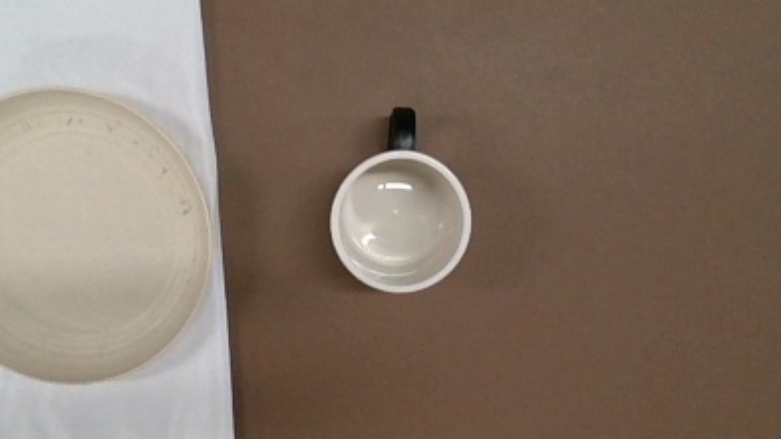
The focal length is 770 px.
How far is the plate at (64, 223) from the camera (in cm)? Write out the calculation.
Physical span ≈ 22.7 cm
Edges: (64, 90), (64, 382)
Span in the image = 382 − 90 = 292 px
Distance from the camera = focal length × physical span ÷ span in the image = 770 × 22.7 ÷ 292 = 59.9 cm
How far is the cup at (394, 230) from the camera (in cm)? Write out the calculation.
Physical span ≈ 10.9 cm
Edges: (360, 280), (442, 163)
Span in the image = √((442 − 360)² + (280 − 163)²) = 143 px
Distance from the camera = focal length × physical span ÷ span in the image = 770 × 10.9 ÷ 143 = 58.7 cm
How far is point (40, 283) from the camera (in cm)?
60.9
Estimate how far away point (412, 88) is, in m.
0.59
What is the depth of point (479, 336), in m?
0.62
